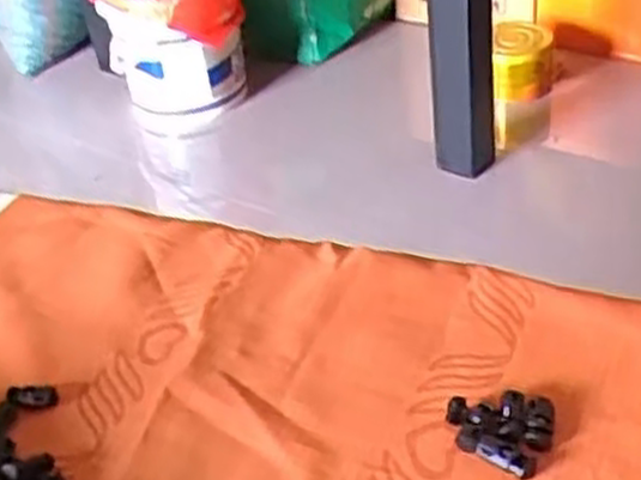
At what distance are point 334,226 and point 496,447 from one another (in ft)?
4.905

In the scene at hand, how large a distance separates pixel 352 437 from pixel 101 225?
0.882 feet

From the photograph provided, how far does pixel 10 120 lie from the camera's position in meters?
1.969

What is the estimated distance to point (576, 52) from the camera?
183.8 cm

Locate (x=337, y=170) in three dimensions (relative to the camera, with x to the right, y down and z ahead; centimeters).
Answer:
(3.3, -13.7, 187.5)

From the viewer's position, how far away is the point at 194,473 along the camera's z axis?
470mm

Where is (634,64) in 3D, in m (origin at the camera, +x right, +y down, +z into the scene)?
(0.586, -0.329, 1.780)

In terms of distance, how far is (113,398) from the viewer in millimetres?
524

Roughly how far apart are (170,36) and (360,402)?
1284 mm

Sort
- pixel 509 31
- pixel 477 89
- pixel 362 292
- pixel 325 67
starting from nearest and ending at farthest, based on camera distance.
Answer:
pixel 362 292 → pixel 477 89 → pixel 509 31 → pixel 325 67

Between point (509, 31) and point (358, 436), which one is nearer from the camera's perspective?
point (358, 436)

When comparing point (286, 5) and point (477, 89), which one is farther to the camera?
point (286, 5)

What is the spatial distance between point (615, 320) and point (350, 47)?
1469 millimetres

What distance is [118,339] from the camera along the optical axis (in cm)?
56.2

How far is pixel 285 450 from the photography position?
473 millimetres

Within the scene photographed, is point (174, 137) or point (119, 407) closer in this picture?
point (119, 407)

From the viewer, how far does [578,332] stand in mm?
517

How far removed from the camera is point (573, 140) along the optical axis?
1.933 m

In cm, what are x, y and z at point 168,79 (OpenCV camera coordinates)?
(-27.5, -29.0, 172.1)

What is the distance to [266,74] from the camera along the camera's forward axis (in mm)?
1859

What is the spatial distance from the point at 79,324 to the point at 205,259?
0.089m

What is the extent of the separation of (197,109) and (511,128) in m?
0.591

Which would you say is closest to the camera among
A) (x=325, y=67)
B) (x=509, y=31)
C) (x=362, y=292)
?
(x=362, y=292)
